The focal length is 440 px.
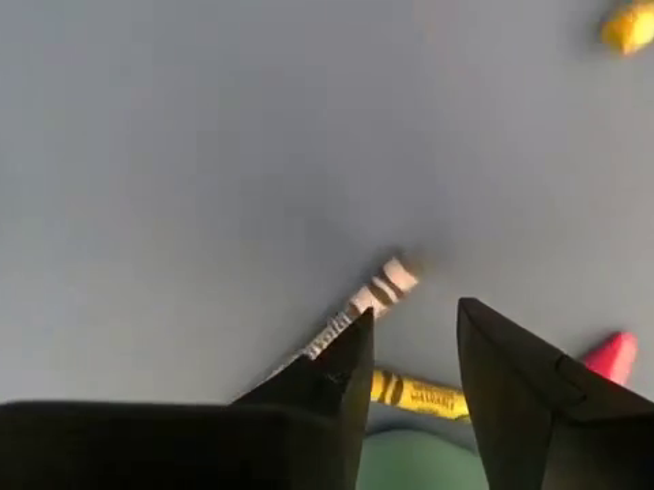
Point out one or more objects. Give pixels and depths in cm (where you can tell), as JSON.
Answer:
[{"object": "yellow crayon", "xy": [420, 395], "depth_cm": 13.0}, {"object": "grey-wrapped crayon", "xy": [364, 302]}]

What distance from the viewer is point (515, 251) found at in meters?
0.116

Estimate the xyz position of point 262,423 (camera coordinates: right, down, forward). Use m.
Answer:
(-0.005, 0.014, 0.035)

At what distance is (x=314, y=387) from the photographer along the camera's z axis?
64 mm

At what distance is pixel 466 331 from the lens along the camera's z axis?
98mm

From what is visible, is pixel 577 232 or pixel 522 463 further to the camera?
pixel 577 232

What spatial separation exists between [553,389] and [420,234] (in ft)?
0.194

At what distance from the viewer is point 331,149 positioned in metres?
0.106

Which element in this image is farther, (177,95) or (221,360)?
(221,360)

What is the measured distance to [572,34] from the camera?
0.094 m

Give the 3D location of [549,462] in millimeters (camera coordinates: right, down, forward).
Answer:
(32, 31, 60)

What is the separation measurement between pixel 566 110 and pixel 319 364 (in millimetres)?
84

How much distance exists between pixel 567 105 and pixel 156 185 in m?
0.101

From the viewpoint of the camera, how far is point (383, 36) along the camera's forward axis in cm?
9.6

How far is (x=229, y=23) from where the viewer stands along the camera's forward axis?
96 millimetres

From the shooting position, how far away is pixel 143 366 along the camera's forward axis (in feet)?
0.431

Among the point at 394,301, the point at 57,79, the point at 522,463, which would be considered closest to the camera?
the point at 522,463

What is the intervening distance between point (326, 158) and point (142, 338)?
0.072 m
